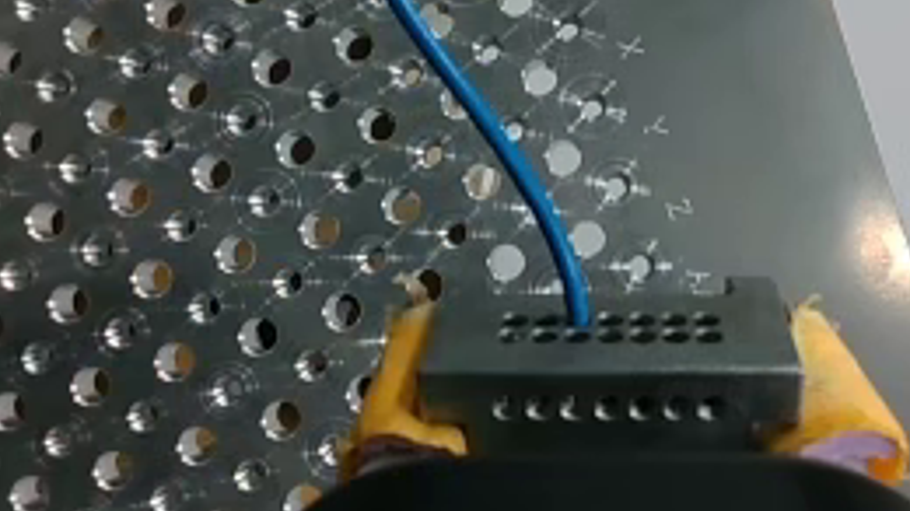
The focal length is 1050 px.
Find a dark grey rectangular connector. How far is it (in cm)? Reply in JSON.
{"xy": [673, 379], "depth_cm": 10.7}
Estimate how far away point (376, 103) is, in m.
0.25
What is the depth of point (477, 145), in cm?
24.9
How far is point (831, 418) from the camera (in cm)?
10.9
